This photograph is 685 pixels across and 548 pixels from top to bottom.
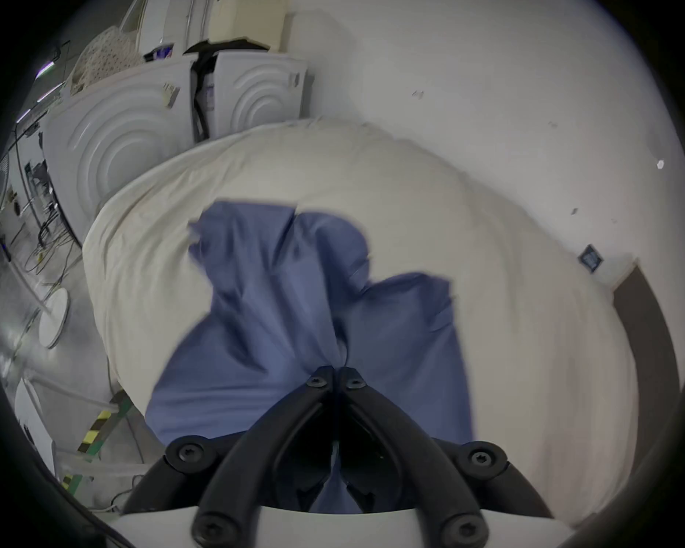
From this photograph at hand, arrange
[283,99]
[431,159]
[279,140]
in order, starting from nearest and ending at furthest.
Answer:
[279,140], [431,159], [283,99]

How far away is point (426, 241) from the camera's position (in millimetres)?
324

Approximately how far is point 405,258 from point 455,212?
241mm

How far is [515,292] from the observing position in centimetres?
29.5

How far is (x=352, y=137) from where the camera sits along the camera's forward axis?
25.96 inches

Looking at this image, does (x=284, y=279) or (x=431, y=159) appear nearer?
(x=284, y=279)

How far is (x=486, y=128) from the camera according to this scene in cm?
65.3

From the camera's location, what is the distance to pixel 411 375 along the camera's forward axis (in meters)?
0.179

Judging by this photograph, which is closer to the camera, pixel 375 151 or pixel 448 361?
pixel 448 361

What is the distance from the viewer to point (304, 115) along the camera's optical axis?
1071mm

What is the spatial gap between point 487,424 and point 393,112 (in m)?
1.210

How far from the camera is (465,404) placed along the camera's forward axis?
0.557ft

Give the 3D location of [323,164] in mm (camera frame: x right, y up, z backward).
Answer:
(-43, 248, -434)

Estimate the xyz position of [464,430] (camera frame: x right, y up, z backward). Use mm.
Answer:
(126, -161, -151)

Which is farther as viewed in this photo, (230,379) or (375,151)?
(375,151)

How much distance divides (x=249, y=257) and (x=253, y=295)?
2.10 inches

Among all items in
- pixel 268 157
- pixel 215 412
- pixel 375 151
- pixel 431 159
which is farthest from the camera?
pixel 431 159

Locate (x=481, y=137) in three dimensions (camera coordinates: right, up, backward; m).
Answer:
(0.646, 0.634, -0.694)

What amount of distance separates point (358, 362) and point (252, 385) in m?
0.093

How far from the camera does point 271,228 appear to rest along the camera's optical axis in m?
0.245

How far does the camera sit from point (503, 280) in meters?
0.305

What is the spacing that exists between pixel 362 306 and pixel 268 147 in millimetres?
499

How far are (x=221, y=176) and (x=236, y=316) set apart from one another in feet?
1.056
